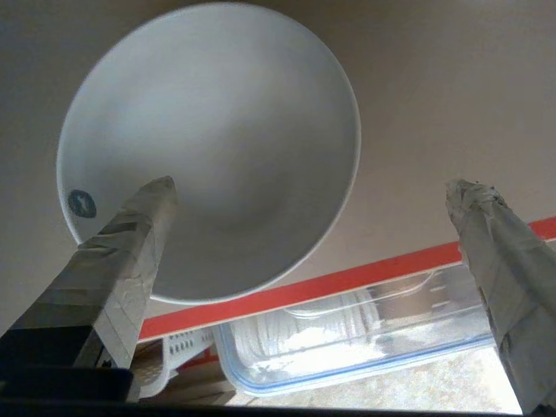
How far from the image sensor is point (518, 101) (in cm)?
18.5

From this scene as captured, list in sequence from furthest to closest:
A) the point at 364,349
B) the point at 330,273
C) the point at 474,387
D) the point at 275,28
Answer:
1. the point at 474,387
2. the point at 364,349
3. the point at 330,273
4. the point at 275,28

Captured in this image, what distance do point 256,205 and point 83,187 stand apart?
0.246 ft

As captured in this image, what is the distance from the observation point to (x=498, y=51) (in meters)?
0.192

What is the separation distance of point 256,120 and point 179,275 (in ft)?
0.285

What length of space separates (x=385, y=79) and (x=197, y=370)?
571 mm

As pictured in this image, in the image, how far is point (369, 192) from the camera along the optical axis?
7.50 inches

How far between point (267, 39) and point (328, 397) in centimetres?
61.5

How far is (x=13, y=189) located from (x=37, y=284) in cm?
6.0

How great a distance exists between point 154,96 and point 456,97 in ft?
0.499

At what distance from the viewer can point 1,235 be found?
0.222 metres

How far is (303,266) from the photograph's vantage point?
188 mm

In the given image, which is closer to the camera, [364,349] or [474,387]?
[364,349]

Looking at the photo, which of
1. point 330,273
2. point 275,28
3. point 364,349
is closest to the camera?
point 275,28

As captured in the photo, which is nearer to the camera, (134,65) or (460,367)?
(134,65)

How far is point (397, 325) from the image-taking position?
35.7cm

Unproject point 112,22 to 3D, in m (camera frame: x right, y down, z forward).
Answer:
(-0.103, -0.116, 0.234)

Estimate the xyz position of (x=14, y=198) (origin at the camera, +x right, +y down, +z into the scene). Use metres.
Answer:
(-0.157, -0.006, 0.226)

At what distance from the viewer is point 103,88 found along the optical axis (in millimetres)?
165

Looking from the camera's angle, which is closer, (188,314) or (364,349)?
(188,314)

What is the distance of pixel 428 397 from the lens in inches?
23.69

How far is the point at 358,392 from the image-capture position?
62.5cm

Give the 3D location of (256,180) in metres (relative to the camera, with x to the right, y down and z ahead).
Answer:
(-0.011, -0.014, 0.187)
